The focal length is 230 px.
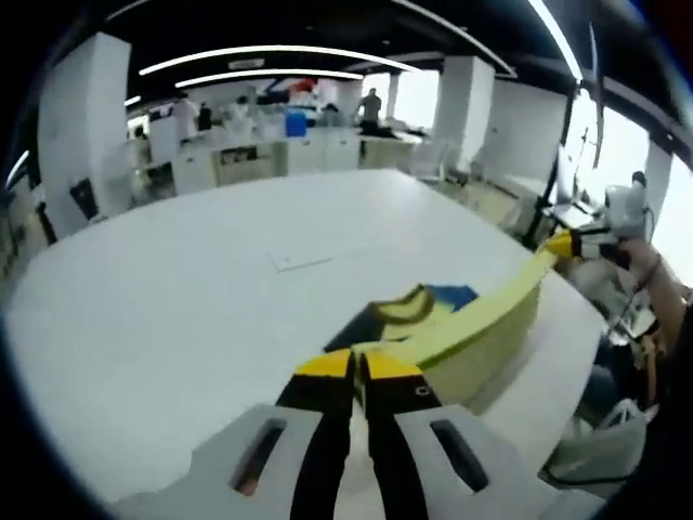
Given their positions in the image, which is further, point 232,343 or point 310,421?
point 232,343

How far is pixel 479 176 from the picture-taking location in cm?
324.1

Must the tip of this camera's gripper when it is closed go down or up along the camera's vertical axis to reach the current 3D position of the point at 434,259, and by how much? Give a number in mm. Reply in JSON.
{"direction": "up", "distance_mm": 42}

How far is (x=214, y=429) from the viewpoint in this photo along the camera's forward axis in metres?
0.188

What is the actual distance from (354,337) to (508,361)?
0.274 meters

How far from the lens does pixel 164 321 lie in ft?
0.985

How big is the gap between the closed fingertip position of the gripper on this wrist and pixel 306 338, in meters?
0.232

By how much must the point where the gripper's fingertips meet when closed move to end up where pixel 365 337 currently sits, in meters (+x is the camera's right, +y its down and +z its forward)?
(0.018, 0.075, 0.215)

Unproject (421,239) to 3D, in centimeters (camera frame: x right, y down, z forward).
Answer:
(17.9, -4.3, 60.0)

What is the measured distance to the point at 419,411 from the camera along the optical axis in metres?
0.061

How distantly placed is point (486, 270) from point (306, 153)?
2.082 metres

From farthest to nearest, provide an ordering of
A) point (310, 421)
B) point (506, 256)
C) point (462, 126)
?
point (462, 126), point (506, 256), point (310, 421)

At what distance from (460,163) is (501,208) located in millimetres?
1061

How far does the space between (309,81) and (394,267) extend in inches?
257.61

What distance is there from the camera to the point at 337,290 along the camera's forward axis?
0.424 metres

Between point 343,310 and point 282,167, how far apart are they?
7.900ft

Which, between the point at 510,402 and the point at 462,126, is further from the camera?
the point at 462,126

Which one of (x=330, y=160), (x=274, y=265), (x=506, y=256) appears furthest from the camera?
(x=330, y=160)

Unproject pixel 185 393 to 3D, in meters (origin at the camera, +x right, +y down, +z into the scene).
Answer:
(-0.239, 0.194, 0.214)

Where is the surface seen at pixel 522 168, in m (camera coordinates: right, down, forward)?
(3.259, -1.705, 3.377)

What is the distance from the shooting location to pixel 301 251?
511 millimetres

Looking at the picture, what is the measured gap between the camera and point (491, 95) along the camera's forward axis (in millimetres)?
3123

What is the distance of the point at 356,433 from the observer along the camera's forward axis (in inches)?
8.63

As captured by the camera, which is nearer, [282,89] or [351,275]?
[351,275]

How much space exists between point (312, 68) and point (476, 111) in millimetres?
4568

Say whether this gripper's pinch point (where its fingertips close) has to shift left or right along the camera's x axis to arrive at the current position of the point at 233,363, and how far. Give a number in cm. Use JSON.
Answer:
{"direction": "left", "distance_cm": 17.5}

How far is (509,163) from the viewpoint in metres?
3.574
